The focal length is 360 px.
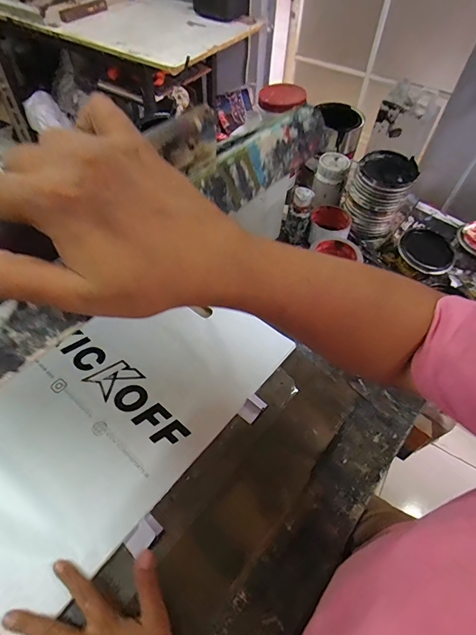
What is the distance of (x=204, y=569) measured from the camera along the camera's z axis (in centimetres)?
42.6

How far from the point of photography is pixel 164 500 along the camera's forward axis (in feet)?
1.526

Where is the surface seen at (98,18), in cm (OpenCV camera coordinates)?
(-66.7, -142.5, 173.0)

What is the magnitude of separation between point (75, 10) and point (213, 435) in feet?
6.944

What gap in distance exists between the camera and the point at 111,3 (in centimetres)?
177.4

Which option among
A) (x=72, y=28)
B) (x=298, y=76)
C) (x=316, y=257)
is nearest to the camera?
(x=316, y=257)

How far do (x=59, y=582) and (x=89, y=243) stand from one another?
423 millimetres

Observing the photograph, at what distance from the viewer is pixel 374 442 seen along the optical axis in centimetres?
51.9

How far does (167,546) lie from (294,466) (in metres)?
0.189

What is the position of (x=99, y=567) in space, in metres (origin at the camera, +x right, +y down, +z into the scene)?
(-0.160, 0.289, 0.418)

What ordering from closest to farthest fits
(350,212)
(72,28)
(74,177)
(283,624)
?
(74,177)
(283,624)
(350,212)
(72,28)

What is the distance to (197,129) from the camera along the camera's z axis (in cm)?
25.3

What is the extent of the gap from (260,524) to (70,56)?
251.3 cm

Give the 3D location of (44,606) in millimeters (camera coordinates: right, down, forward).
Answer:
(-209, 312, 391)

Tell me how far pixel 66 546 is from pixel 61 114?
2502mm

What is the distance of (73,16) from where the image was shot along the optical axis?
5.544ft

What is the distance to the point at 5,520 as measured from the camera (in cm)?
44.0

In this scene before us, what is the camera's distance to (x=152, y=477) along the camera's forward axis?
1.570ft

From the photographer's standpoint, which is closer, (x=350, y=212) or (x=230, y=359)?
(x=230, y=359)

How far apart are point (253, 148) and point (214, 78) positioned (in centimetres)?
193.4

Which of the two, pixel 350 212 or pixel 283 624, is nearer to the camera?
pixel 283 624

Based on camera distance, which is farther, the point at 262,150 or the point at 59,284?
the point at 262,150

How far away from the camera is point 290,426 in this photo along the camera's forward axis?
53.0 cm
